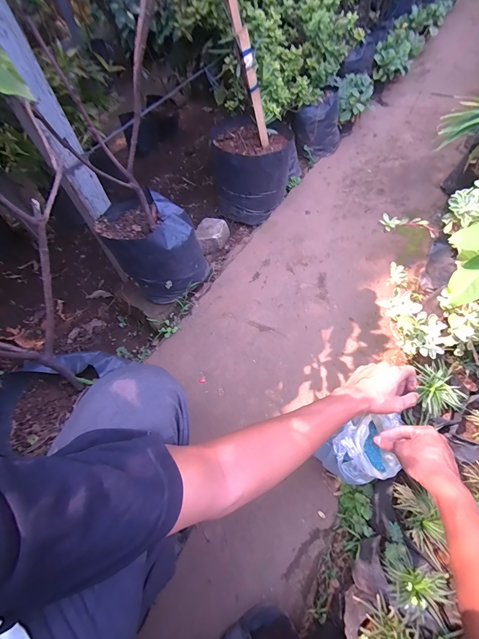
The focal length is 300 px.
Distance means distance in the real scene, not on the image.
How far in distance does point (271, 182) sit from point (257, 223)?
144mm

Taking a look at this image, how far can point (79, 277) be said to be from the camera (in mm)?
1094

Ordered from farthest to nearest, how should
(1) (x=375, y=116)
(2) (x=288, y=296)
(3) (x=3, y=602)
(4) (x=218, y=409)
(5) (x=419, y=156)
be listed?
(1) (x=375, y=116), (5) (x=419, y=156), (2) (x=288, y=296), (4) (x=218, y=409), (3) (x=3, y=602)

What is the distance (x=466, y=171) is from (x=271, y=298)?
691mm

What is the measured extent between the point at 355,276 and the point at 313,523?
0.63 metres

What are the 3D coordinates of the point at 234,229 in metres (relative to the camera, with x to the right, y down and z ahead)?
(-0.018, -0.324, 1.082)

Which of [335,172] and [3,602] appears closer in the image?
[3,602]

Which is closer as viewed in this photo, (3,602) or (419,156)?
(3,602)

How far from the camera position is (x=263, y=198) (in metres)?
1.00

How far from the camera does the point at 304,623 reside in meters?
0.50

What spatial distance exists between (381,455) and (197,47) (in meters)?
1.77

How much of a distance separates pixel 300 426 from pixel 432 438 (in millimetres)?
200

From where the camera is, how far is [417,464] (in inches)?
16.25

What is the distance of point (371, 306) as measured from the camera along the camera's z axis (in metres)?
0.81

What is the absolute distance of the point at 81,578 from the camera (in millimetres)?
242

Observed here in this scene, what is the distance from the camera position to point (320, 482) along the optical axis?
0.60 m

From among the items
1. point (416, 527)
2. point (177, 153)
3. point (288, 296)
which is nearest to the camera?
point (416, 527)

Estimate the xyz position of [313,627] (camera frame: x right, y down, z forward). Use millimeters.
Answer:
(124, 512, 499)

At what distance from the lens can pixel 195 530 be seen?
57.5cm

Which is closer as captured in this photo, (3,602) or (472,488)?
(3,602)

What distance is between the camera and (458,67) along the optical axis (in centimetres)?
147.7

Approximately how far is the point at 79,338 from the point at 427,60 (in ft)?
6.83

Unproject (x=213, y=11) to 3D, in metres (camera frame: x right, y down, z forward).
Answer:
(-0.061, -0.711, 0.692)
